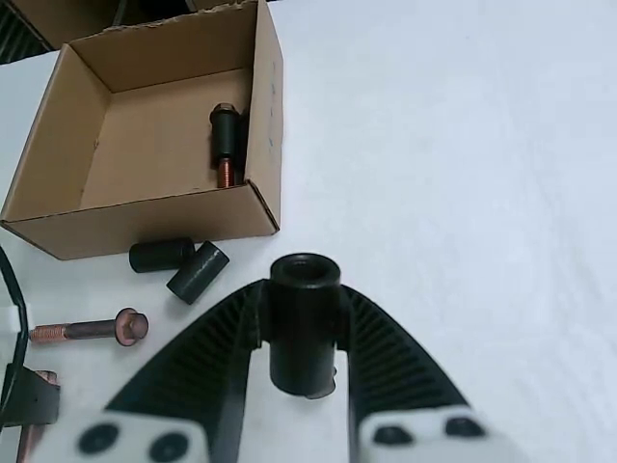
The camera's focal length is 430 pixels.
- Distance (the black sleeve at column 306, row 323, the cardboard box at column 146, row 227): 16cm
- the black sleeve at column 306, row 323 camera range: 13cm
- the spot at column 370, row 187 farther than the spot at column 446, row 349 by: 5cm
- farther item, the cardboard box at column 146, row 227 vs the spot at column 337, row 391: the cardboard box at column 146, row 227
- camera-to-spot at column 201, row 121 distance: 32cm
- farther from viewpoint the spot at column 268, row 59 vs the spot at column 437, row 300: the spot at column 268, row 59
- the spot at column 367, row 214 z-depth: 26cm
